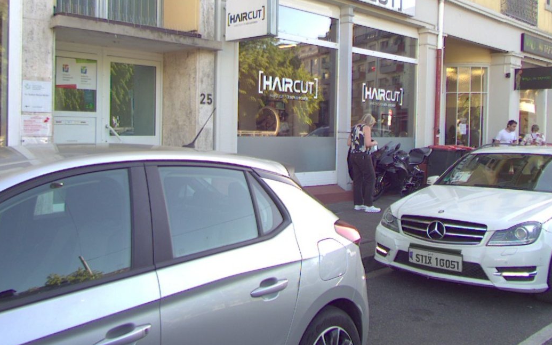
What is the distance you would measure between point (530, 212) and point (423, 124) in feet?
24.5

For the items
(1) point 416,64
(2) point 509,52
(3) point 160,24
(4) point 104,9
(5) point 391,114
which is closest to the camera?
(3) point 160,24

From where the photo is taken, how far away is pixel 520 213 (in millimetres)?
5157

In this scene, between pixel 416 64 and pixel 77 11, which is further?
pixel 416 64

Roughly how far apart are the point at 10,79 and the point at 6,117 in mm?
426

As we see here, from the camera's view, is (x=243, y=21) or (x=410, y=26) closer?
(x=243, y=21)

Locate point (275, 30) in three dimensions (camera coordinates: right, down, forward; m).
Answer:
(-0.02, -2.33, 8.93)

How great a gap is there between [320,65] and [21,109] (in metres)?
5.98

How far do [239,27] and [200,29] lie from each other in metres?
0.59

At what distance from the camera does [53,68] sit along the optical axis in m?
5.98

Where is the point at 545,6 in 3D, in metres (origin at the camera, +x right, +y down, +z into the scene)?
(8.38, -5.02, 17.13)

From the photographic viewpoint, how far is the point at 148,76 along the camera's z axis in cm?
834

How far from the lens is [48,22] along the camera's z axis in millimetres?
5874

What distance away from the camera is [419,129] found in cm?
1248

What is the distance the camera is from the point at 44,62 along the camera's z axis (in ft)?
19.3

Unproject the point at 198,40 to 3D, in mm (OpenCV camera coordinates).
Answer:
(-1098, -1790, 7265)

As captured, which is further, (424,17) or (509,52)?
(509,52)

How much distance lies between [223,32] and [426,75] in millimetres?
6146

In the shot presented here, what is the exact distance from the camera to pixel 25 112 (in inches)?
229

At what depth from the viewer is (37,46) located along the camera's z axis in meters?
5.81

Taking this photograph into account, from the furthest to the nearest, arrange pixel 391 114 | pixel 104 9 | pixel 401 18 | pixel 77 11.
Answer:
1. pixel 391 114
2. pixel 401 18
3. pixel 104 9
4. pixel 77 11

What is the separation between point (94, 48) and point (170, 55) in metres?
1.20

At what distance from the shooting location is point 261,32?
727 cm
